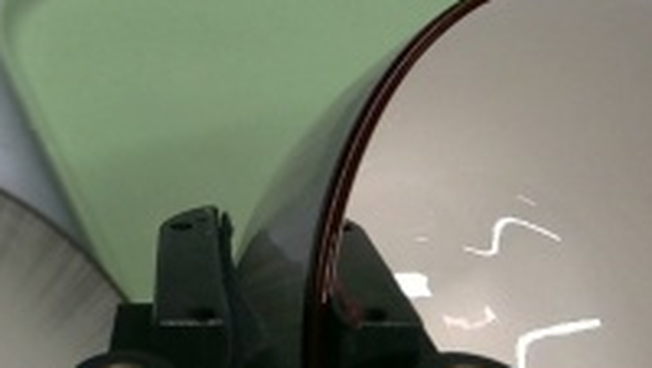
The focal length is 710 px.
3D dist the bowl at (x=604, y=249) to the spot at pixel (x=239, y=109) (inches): 5.2
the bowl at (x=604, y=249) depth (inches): 6.9
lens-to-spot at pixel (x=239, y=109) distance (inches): 10.1
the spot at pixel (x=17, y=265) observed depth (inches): 7.0
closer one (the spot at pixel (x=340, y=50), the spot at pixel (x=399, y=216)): spot at pixel (x=399, y=216)
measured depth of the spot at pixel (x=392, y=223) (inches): 6.4
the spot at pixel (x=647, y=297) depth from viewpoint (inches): 6.9
